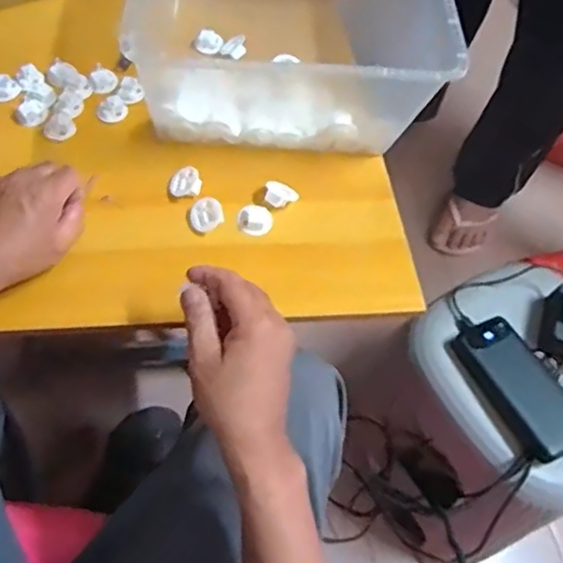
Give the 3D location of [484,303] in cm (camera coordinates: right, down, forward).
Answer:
(24.8, 2.3, 83.9)

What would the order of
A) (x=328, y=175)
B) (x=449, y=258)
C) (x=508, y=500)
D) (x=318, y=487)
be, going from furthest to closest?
1. (x=449, y=258)
2. (x=508, y=500)
3. (x=328, y=175)
4. (x=318, y=487)

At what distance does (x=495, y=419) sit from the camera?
770 millimetres

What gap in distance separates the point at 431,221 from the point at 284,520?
2.984ft

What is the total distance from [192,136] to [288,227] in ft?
0.443

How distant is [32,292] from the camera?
54.9 cm

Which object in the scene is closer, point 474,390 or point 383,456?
point 474,390

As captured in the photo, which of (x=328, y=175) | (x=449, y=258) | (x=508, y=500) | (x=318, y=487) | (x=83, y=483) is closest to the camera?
(x=318, y=487)

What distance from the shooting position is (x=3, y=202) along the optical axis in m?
0.492

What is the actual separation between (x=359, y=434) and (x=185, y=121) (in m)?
0.524

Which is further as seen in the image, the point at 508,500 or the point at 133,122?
the point at 508,500

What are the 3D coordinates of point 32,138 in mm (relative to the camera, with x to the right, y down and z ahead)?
(-256, -146, 610)

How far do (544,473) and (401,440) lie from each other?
300 mm

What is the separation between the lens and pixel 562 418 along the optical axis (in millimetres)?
763

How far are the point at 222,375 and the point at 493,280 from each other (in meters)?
0.524

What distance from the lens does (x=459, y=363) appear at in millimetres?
792

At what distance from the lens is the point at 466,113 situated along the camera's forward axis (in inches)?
49.57

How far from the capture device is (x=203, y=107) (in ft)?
1.989

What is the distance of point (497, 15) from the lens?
110.7 centimetres

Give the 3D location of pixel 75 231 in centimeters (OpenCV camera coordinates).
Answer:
(-18.4, -4.4, 54.1)

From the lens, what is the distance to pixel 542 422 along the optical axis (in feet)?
2.478

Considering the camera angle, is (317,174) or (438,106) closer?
(317,174)

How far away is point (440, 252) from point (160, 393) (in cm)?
56.8
